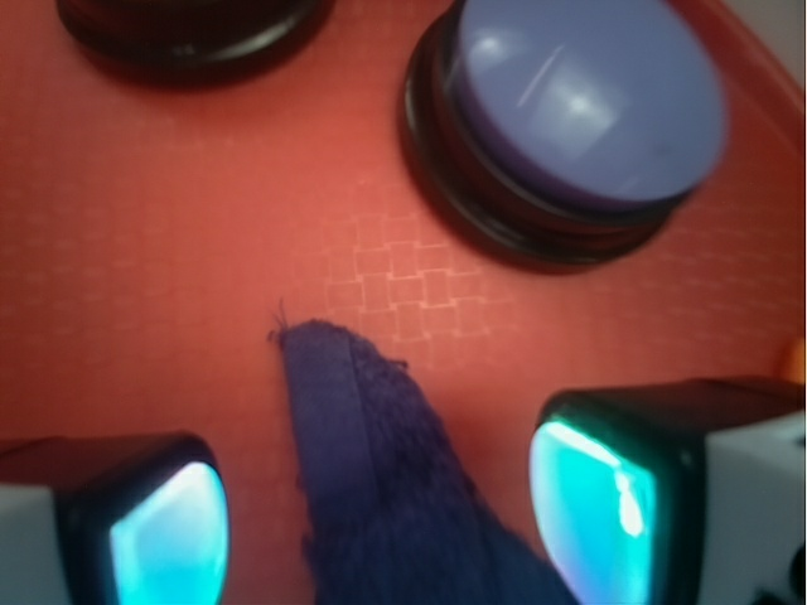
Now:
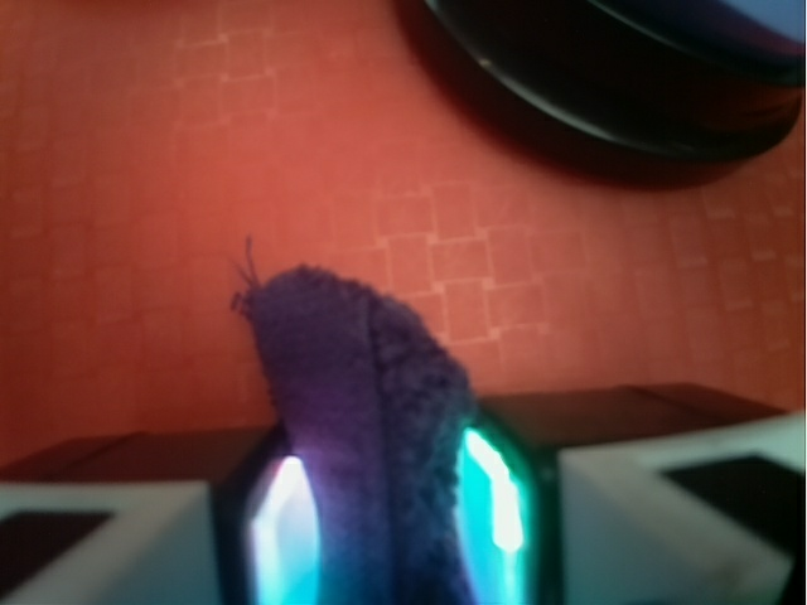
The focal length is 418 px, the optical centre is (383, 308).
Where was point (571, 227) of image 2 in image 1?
[505, 299]
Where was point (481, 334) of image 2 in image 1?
[449, 365]
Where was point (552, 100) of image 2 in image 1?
[493, 230]
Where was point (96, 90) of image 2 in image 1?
[197, 198]
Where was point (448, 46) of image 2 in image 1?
[432, 189]
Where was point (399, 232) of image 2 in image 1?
[399, 301]
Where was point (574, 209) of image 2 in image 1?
[507, 288]
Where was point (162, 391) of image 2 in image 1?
[250, 400]
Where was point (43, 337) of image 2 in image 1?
[166, 366]
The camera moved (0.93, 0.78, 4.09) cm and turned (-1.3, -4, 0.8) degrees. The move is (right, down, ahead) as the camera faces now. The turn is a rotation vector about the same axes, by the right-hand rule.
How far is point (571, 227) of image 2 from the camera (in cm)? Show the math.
Match in image 1: (505, 299)
Lens distortion: small
Without the rotation = (505, 299) rotated by (1.3, 4, -0.8) degrees = (537, 287)
Disparity in y = 287 − 227 = 60 px
Pixels from centre = 287 − 308 = -21 px
Depth = (focal length × move down − pixels from centre × move ahead) / disparity = (418 × 0.78 − (-21) × 4.09) / 60 = (326.04 − (-85.89)) / 60 = 411.93 / 60 = 6.9 cm
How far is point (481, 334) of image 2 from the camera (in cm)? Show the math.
Match in image 1: (449, 365)
Lens distortion: small
Without the rotation = (449, 365) rotated by (1.3, 4, -0.8) degrees = (480, 355)
Disparity in y = 355 − 334 = 21 px
Pixels from centre = 355 − 308 = 47 px
Depth = (focal length × move down − pixels from centre × move ahead) / disparity = (418 × 0.78 − 47 × 4.09) / 21 = (326.04 − 192.23) / 21 = 133.81 / 21 = 6.4 cm
